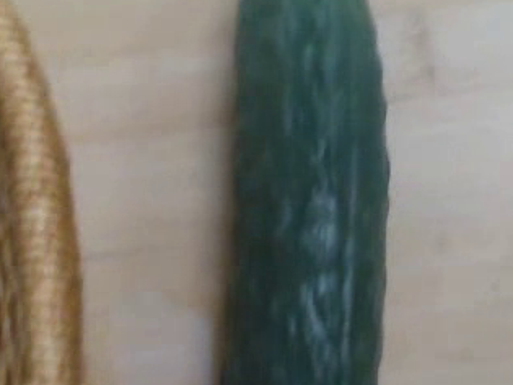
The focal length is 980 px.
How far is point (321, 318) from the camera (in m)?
0.225
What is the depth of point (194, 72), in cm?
27.5
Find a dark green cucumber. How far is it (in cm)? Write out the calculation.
Pixel: (311, 160)
Endpoints: (235, 225), (385, 232)
Span in the image = √((385 - 235)² + (232 - 225)²) = 150 px
Physical span ≈ 3.7 cm
Distance = focal length · physical span / span in the image = 980 · 3.7 / 150 = 24.2 cm
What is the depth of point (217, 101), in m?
0.273
